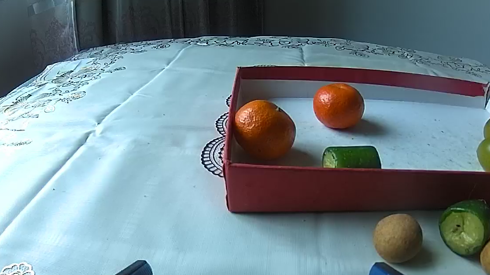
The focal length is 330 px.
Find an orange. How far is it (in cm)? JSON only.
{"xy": [264, 130], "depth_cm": 21.6}
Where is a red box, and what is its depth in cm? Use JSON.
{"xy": [423, 122], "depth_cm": 30.1}
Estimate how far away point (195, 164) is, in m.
0.237
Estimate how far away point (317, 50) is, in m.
0.519
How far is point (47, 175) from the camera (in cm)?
22.3
